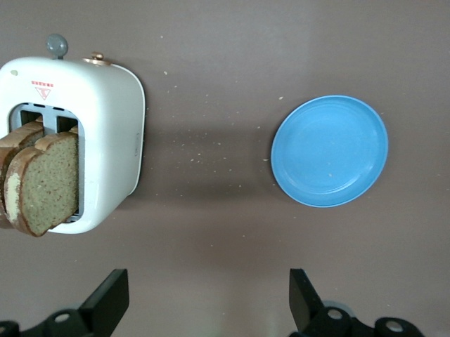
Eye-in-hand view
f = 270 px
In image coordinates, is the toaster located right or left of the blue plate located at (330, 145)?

left

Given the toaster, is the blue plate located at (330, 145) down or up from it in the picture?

down

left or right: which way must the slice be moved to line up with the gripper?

right

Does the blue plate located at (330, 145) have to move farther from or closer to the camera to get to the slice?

closer

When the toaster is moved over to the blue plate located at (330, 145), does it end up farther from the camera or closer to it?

farther

